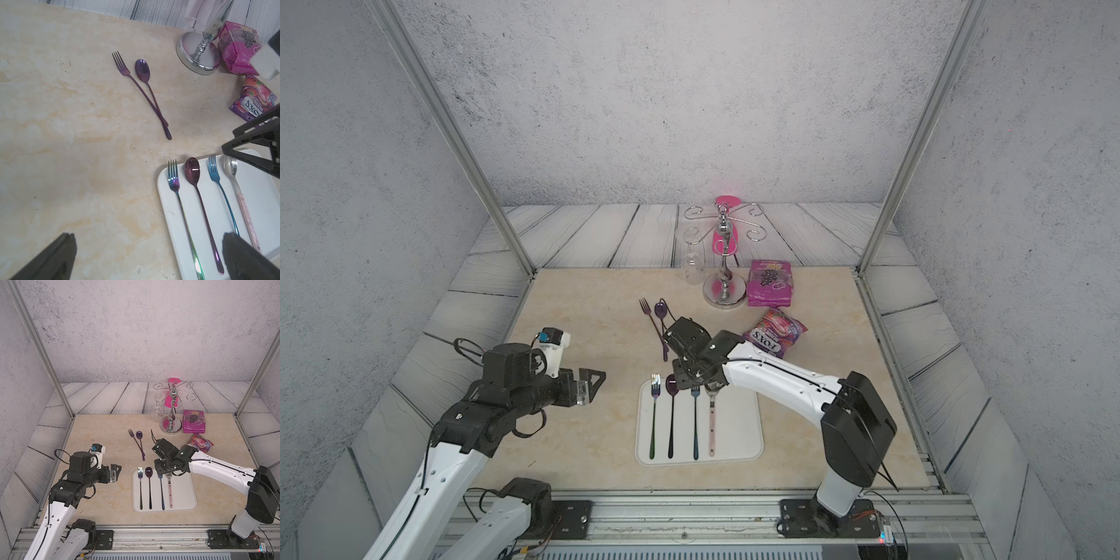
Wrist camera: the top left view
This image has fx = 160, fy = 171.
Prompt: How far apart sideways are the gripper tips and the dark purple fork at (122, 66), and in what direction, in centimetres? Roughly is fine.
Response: left 4

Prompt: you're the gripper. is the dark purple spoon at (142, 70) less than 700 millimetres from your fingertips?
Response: yep

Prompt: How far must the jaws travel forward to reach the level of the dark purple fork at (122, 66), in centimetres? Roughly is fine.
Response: 35

